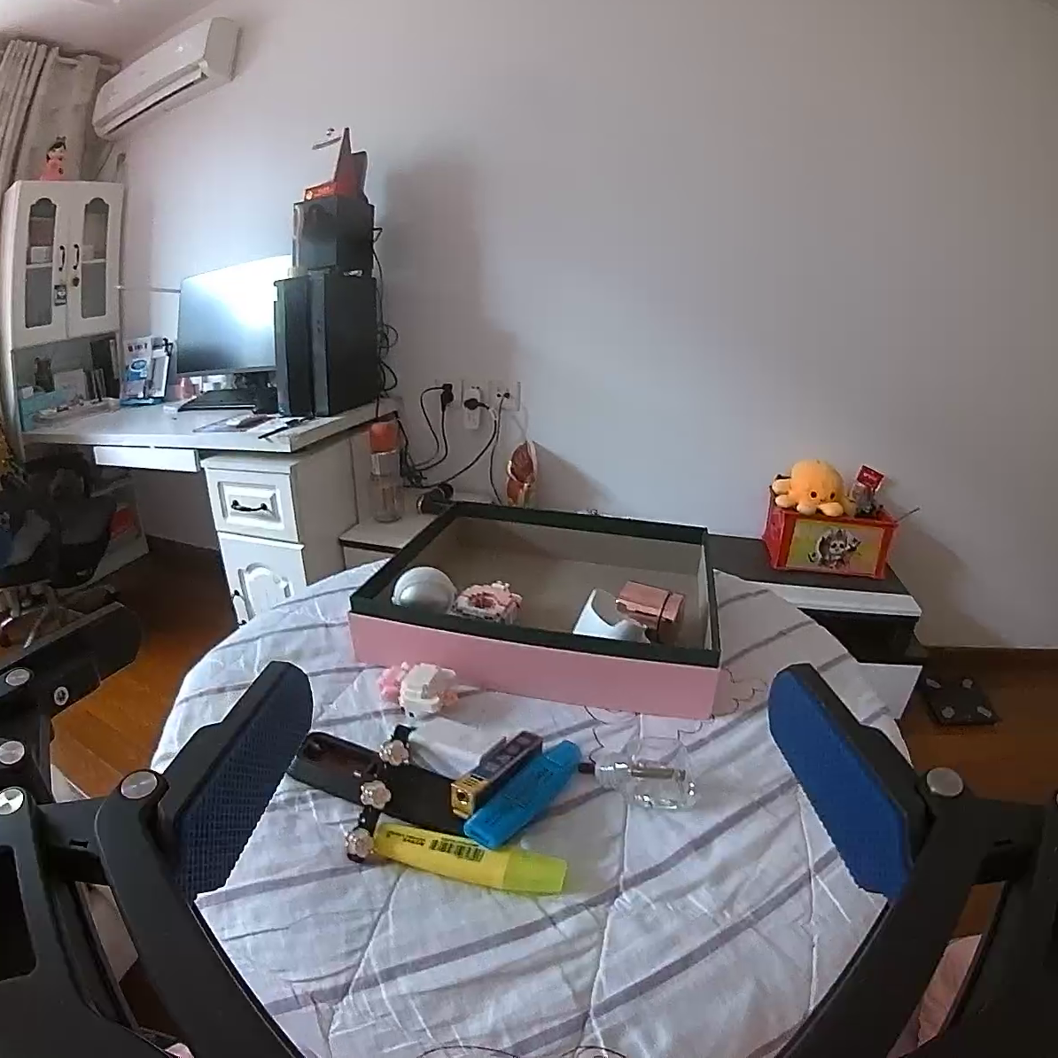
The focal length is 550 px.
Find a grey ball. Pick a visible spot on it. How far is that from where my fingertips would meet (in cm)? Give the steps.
Where the fingertips would meet: pixel (540, 664), depth ≈ 12.9 cm
Grey ball: pixel (423, 591), depth ≈ 40.7 cm
Forward = object depth - fingertip depth = 40.7 - 12.9 = 27.8 cm
Right of the fingertips ≈ -8.7 cm
Down from the fingertips ≈ 2.3 cm
Total distance = √(forward² + right² + down²) = √(27.8² + (-8.7)² + 2.3²) = 29.2 cm
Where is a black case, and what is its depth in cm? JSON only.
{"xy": [362, 778], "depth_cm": 28.1}
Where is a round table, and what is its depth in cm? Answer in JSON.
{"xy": [548, 924], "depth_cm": 20.7}
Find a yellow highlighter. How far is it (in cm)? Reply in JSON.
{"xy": [473, 857], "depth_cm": 23.5}
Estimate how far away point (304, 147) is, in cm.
139.1
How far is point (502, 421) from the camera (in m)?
1.531
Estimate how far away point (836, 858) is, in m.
0.225
